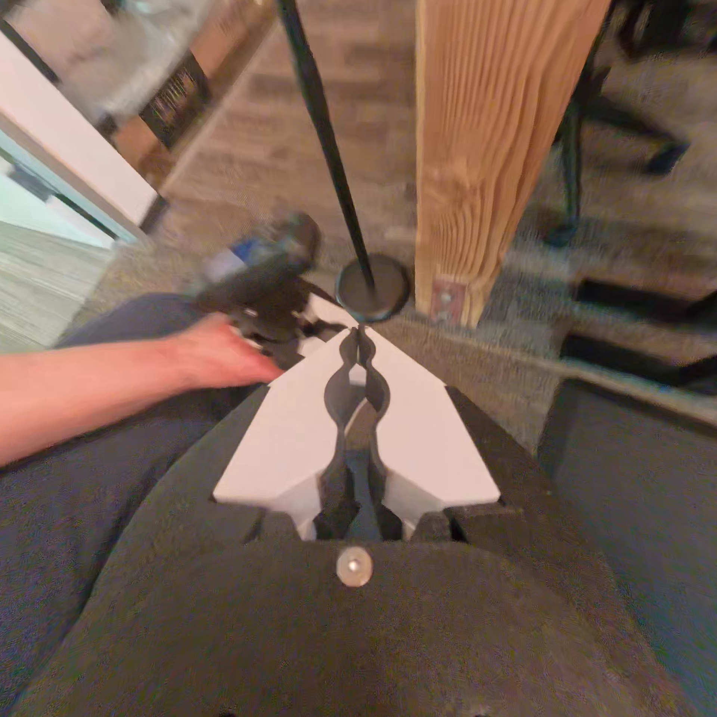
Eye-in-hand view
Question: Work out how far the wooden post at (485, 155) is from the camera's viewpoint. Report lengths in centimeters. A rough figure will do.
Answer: Around 42cm.

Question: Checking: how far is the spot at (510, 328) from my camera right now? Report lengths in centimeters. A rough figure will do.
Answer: Around 85cm.

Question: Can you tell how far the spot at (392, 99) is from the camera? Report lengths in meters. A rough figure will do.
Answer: Around 1.22m.

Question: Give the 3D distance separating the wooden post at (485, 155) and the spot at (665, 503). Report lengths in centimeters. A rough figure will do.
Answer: Around 80cm.

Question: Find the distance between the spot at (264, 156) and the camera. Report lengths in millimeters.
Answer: Around 1254mm.

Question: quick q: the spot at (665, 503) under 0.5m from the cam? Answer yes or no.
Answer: No.

